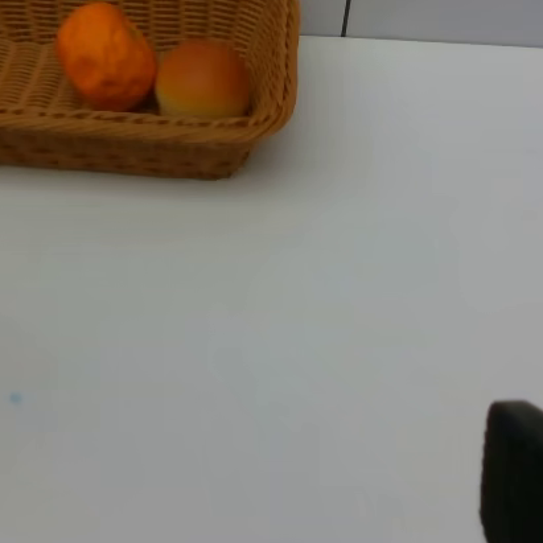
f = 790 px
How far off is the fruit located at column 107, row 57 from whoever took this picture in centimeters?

roughly 50.0 centimeters

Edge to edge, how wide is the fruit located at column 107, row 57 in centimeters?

roughly 7.0 centimeters

